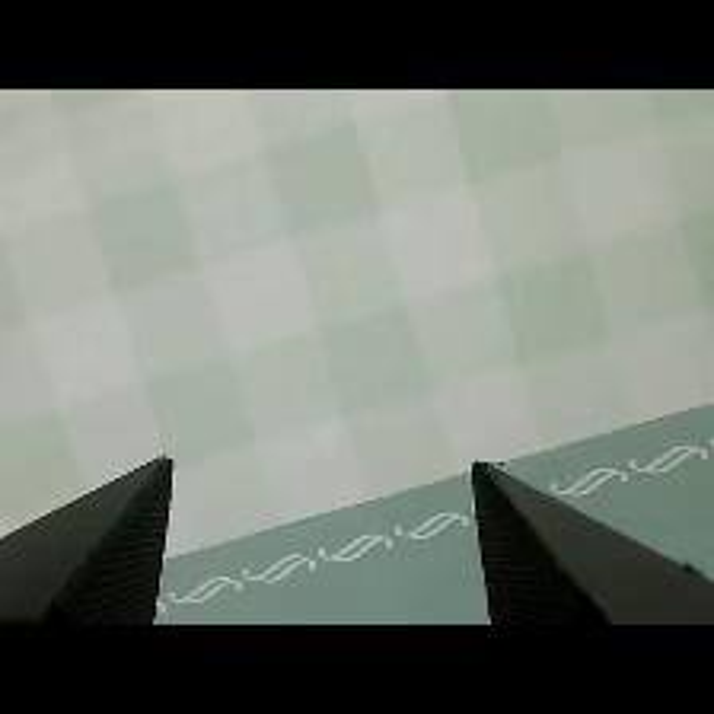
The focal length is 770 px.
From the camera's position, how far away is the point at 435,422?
328 mm

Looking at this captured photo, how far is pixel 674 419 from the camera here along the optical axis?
32.3cm

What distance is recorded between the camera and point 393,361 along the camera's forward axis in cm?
32.5

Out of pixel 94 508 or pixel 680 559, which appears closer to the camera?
pixel 94 508

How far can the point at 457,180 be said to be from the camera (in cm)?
31.6

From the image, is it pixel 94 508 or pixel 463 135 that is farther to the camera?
pixel 463 135

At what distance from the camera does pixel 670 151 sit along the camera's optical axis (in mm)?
311

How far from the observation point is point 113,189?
321mm

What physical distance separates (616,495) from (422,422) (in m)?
0.089

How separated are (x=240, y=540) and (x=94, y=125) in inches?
7.36

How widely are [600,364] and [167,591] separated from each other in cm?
21.2

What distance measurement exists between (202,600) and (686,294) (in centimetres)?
24.6

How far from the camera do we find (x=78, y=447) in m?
0.334

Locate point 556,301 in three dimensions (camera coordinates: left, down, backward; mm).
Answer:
(-93, -29, -320)

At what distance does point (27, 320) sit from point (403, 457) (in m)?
0.172

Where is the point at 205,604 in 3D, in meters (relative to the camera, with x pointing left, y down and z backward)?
(0.057, 0.104, -0.340)

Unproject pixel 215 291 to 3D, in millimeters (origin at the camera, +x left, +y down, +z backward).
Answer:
(50, -33, -325)

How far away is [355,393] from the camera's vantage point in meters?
0.327

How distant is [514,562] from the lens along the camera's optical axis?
10.3cm

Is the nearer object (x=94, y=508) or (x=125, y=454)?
(x=94, y=508)

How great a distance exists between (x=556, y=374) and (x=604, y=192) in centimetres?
7.7
